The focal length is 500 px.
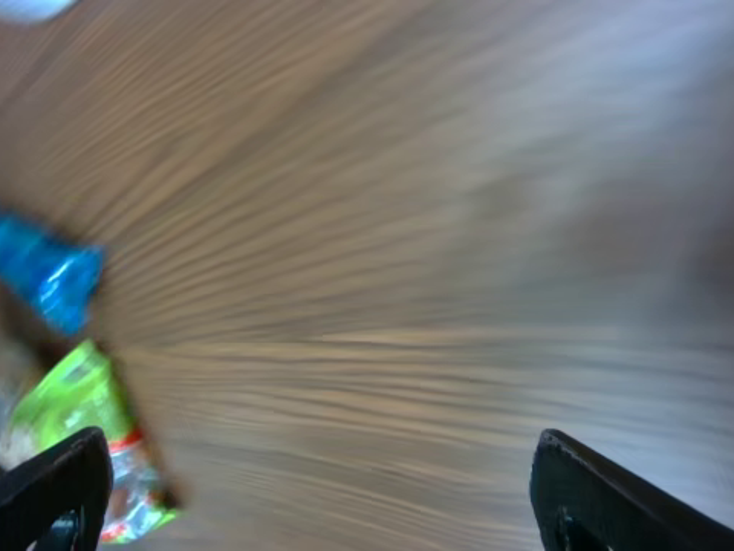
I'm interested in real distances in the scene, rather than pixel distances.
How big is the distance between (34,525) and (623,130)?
172mm

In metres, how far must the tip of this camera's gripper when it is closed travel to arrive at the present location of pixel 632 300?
0.123

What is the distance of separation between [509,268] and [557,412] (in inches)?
2.27

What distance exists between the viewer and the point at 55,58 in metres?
0.304

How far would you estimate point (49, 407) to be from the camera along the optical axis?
0.386 metres

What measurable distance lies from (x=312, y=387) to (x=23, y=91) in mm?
307

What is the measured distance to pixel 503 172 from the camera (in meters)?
0.178

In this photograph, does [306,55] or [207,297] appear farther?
[207,297]

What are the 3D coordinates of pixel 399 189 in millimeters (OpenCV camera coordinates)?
(13, -34, 200)

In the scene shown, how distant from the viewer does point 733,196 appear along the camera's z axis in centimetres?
14.7

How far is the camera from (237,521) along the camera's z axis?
34.6cm

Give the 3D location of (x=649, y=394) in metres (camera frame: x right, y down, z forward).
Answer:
(0.093, 0.039, 0.174)

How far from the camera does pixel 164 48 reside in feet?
0.812

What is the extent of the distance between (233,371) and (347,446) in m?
0.085

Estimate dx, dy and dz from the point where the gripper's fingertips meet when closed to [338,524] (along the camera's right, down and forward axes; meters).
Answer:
(-0.007, 0.108, 0.190)

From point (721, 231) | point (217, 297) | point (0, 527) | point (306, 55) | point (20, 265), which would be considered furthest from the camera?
point (20, 265)

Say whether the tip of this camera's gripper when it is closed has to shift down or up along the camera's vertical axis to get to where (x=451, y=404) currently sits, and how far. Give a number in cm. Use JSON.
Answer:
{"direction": "down", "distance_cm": 2.1}

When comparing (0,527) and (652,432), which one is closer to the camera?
(0,527)

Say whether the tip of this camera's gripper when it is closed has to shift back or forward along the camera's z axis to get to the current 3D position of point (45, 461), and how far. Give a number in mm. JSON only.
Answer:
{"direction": "back", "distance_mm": 22}

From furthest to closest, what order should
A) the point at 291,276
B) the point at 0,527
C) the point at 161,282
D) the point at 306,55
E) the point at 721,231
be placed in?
the point at 161,282
the point at 291,276
the point at 306,55
the point at 721,231
the point at 0,527

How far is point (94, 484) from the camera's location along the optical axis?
0.278 ft

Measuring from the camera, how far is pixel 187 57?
0.241m

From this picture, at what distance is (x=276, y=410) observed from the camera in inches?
11.20

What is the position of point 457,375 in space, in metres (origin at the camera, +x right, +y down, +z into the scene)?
(0.037, 0.042, 0.212)

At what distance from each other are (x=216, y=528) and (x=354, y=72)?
1.114ft

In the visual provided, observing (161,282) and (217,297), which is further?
(161,282)

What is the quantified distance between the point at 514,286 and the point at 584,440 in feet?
0.204
